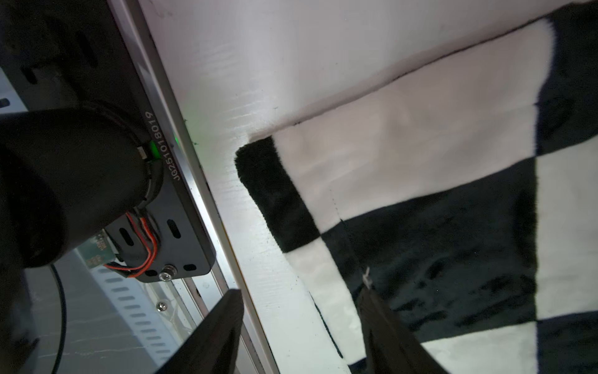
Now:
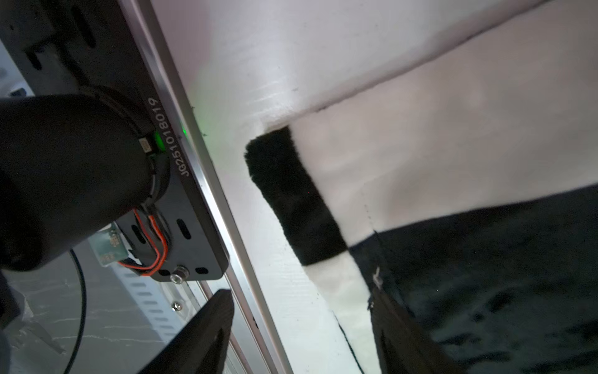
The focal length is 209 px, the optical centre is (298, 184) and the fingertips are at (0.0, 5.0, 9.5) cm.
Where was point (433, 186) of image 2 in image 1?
[382, 182]
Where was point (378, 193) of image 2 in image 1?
[343, 189]
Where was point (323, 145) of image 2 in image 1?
[299, 151]
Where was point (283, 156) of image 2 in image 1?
[267, 160]
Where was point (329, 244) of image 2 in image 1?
[305, 232]
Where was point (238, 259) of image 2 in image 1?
[224, 255]
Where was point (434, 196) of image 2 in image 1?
[383, 189]
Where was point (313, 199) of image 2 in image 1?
[291, 195]
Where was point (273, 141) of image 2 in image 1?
[259, 148]
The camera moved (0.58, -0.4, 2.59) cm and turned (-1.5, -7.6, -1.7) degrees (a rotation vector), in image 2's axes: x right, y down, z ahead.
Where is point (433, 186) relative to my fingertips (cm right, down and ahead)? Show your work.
Match in image 1: (382, 182)
Lens distortion: small
Corrected for the turn = (382, 182) rotated by (1.5, 7.6, 1.7) degrees = (416, 179)
Disparity in x = 416 - 433 = -17 px
Pixels from centre = 416 - 298 = 118 px
Depth = (focal length × move right - pixels from centre × move ahead) / disparity = (209 × 0.58 - 118 × 2.59) / (-17) = (121.22 - 305.62) / (-17) = -184.4 / (-17) = 10.8 cm
Right of the camera = (x - centre x) × depth / focal length = (433 - 298) × 10.8 / 209 = 7.0 cm
Down from the camera = (y - centre y) × depth / focal length = (186 - 184) × 10.8 / 209 = 0.1 cm
Offset = (right, down, depth) - fingertips = (7.0, 0.1, 10.8) - (0.0, 5.0, 9.5) = (7.0, -4.9, 1.3) cm
Would the fingertips close on that exact spot? no
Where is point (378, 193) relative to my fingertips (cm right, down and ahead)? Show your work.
Match in image 1: (343, 189)
Lens distortion: small
Corrected for the turn = (343, 189) rotated by (1.5, 7.6, 1.7) degrees = (373, 185)
Disparity in y = 185 - 193 = -8 px, too small to triangulate
Depth ≈ 11.9 cm
Right of the camera = (x - centre x) × depth / focal length = (378 - 298) × 11.9 / 209 = 4.6 cm
Down from the camera = (y - centre y) × depth / focal length = (193 - 184) × 11.9 / 209 = 0.5 cm
Offset = (right, down, depth) - fingertips = (4.6, 0.5, 11.9) - (0.0, 5.0, 9.5) = (4.6, -4.5, 2.4) cm
Would the fingertips close on that exact spot? no
